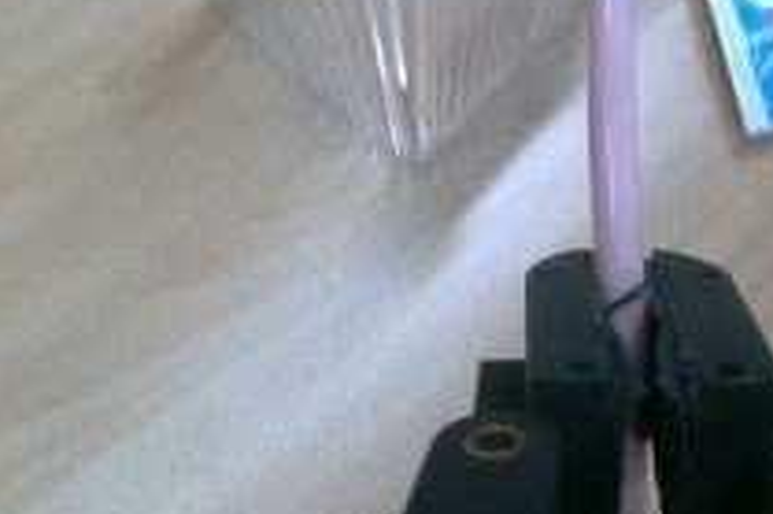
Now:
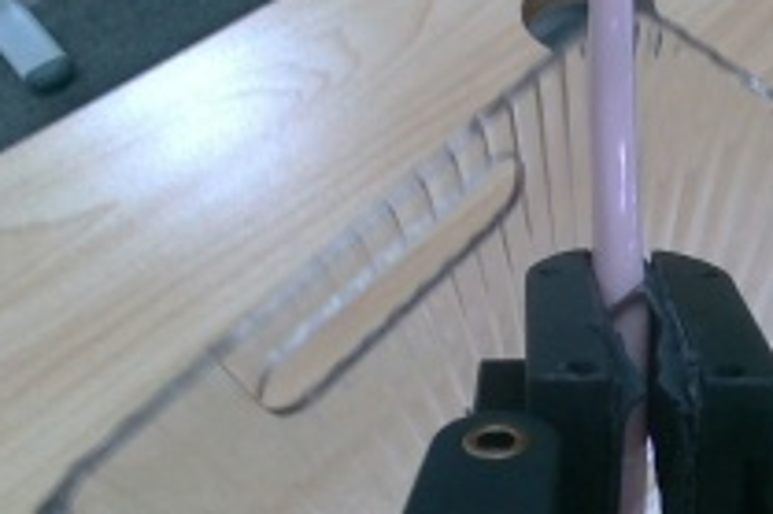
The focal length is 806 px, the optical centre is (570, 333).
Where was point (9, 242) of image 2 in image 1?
out of view
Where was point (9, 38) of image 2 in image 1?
out of view
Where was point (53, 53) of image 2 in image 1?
out of view
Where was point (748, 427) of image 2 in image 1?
on the gripper
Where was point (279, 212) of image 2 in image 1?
out of view
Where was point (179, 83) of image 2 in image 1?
out of view
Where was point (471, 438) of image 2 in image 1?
on the gripper
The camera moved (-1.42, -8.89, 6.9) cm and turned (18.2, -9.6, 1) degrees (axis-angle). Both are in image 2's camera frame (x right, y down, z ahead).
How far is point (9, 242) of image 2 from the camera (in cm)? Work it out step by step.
Same point in image 1: out of view, so can't triangulate
Estimated depth ≈ 24.7 cm
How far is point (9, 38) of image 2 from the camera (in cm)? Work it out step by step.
Same point in image 1: out of view, so can't triangulate
Estimated depth ≈ 111.0 cm
